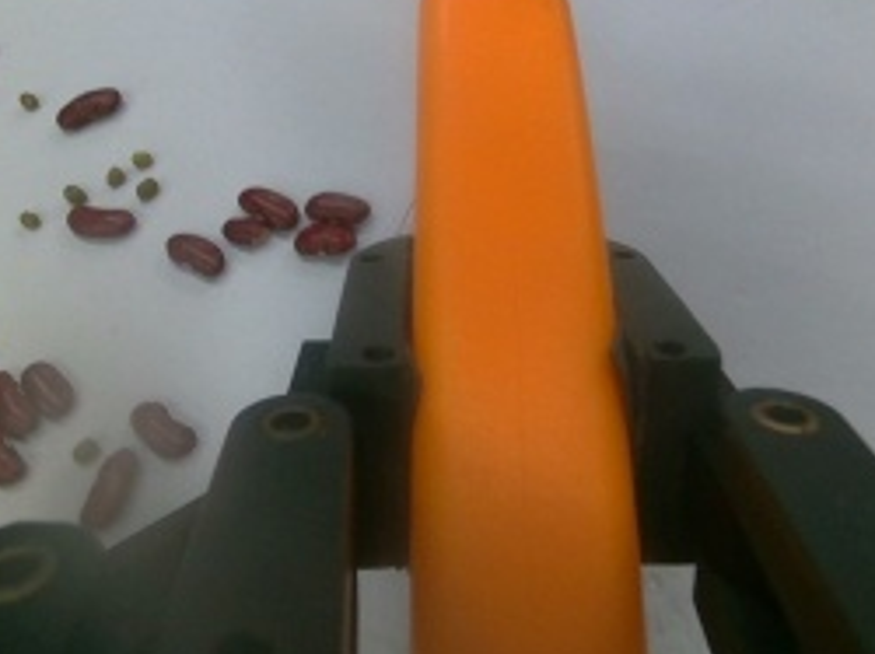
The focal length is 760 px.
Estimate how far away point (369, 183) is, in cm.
18.8
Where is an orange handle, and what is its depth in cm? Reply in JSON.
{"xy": [523, 561], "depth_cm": 7.1}
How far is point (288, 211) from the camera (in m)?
0.182
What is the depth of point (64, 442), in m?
0.161
